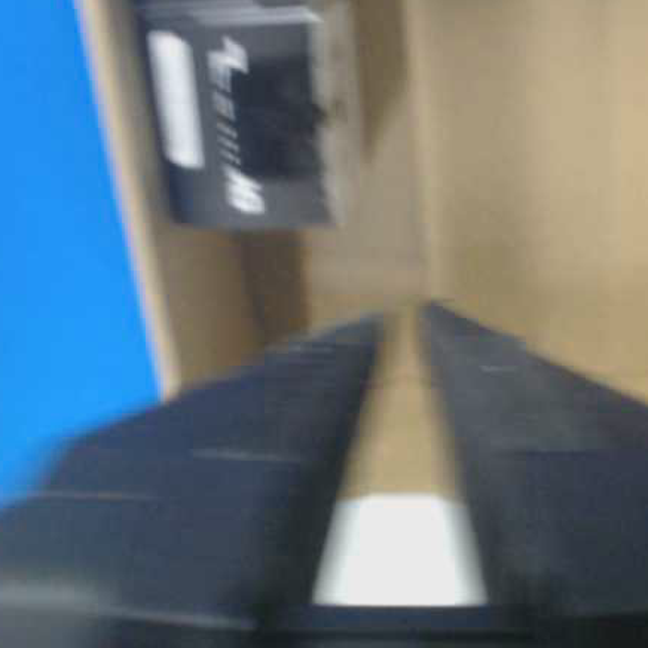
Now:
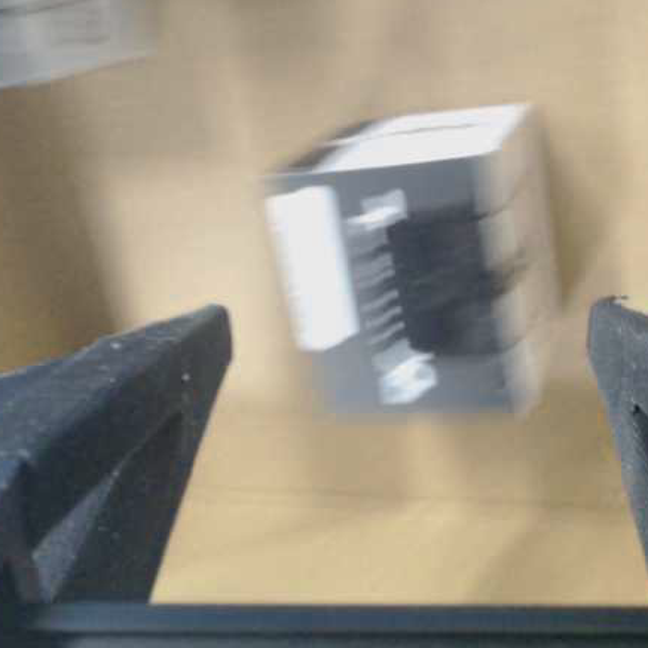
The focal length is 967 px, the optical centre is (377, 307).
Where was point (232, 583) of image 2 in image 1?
[404, 446]
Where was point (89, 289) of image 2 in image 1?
hidden
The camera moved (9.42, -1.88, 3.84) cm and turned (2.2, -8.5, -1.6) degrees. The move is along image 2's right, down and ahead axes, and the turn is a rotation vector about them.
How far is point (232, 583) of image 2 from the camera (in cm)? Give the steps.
In image 1: (404, 446)
Lens distortion: small
Corrected for the turn = (404, 446) rotated by (-2.2, 8.5, 1.6) degrees = (545, 489)
Parallax in x = 545 − 232 = 313 px
Pixels from centre = 545 − 377 = 168 px
Depth = (focal length × move right − pixels from centre × move ahead) / parallax = (967 × 9.42 − 168 × 3.84) / 313 = (9109.14 − 645.12) / 313 = 8464.02 / 313 = 27.0 cm
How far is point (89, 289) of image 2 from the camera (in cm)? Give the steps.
In image 1: hidden, so can't triangulate
Depth ≈ 29.3 cm
